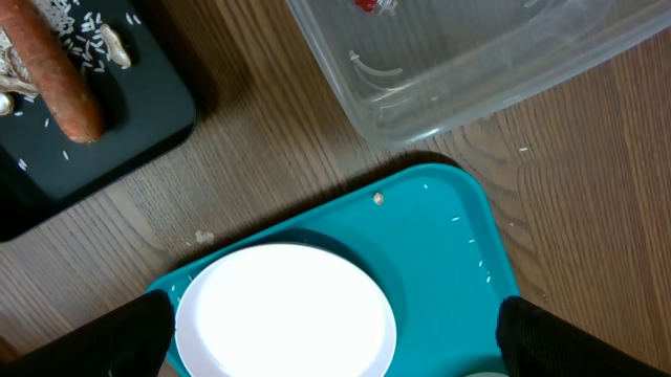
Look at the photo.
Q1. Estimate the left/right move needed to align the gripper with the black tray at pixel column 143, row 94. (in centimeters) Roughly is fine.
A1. 14cm to the left, roughly.

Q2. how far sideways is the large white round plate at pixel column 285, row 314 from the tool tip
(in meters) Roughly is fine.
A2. It's 0.04m to the left.

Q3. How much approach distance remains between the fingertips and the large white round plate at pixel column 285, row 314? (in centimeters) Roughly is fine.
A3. Estimated 15cm.

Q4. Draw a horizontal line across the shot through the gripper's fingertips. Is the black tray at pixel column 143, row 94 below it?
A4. No.

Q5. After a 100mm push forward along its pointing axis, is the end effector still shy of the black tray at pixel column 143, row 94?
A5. yes

